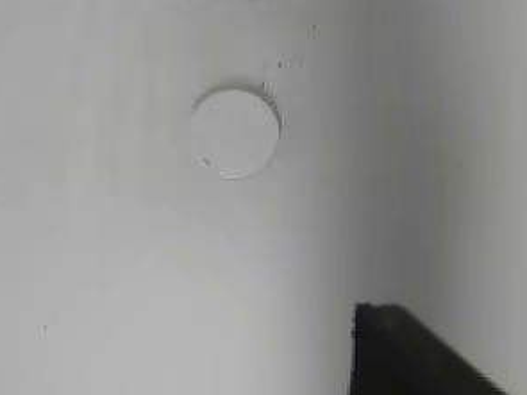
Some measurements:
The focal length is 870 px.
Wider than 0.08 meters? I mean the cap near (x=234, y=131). No.
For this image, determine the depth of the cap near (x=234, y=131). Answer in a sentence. Looking through the camera, the cap near (x=234, y=131) is about 375 millimeters away.
